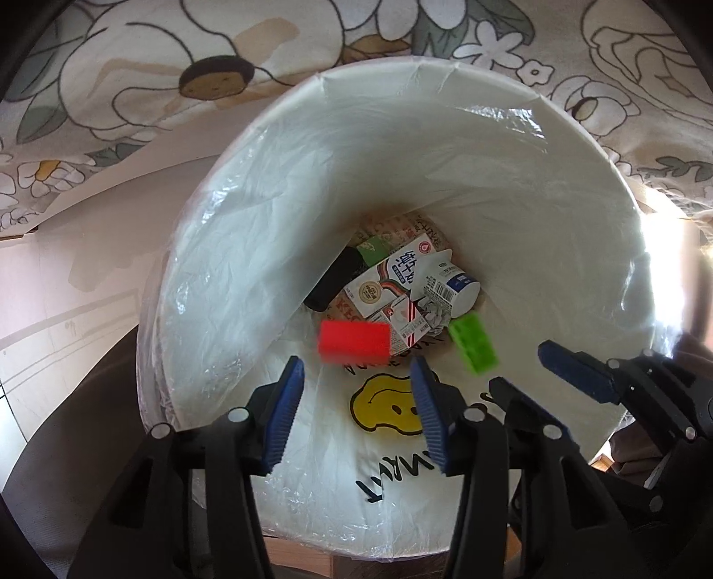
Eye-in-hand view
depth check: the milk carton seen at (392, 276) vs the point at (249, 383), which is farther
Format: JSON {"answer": "milk carton seen at (392, 276)"}
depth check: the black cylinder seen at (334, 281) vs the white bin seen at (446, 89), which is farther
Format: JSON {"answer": "black cylinder"}
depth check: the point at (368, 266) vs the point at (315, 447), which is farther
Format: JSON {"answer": "point at (368, 266)"}
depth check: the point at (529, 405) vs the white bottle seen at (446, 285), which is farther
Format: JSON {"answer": "white bottle seen at (446, 285)"}
